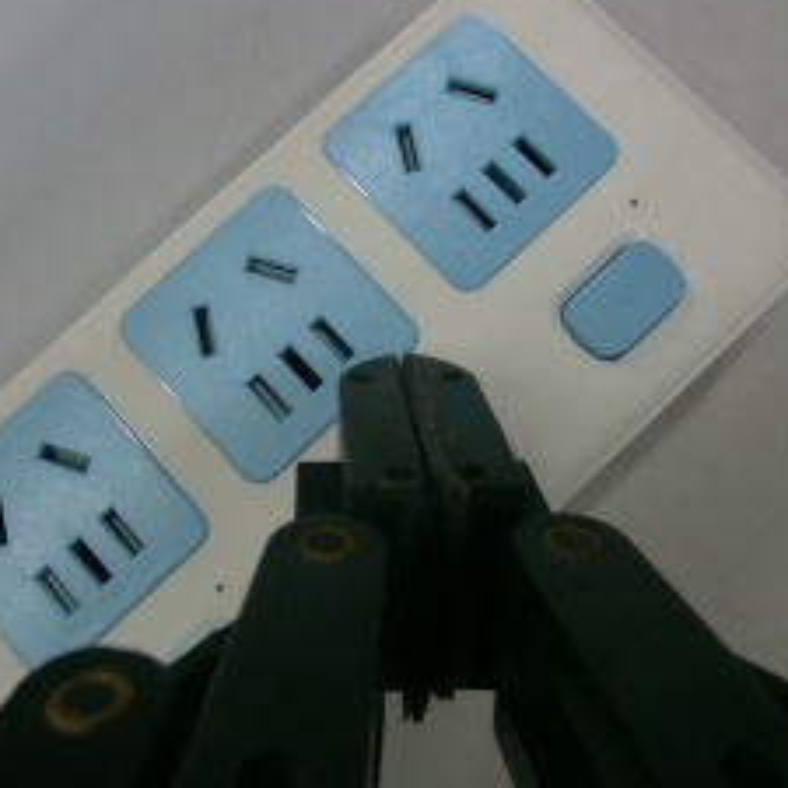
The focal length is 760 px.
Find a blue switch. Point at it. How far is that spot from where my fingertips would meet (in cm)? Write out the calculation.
Where the fingertips would meet: pixel (408, 411), depth ≈ 11.2 cm
Blue switch: pixel (632, 292), depth ≈ 11.4 cm
Ahead = object depth - fingertip depth = 11.4 - 11.2 = 0.2 cm
Right of the fingertips ≈ 3.4 cm
Down from the fingertips ≈ -1.8 cm
Distance = √(ahead² + right² + down²) = √(0.2² + 3.4² + (-1.8)²) = 3.9 cm
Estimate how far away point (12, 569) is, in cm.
11.3
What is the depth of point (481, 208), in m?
0.118
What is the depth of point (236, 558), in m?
0.112
